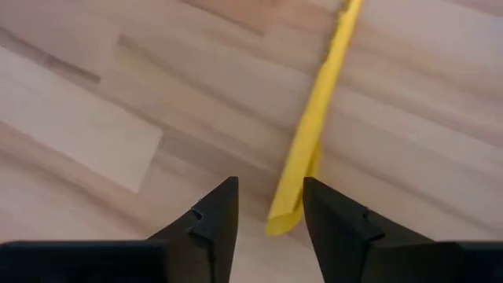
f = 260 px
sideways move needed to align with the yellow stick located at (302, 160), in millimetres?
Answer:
16 mm right
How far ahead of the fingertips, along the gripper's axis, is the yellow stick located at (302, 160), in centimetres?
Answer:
approximately 1.9 cm
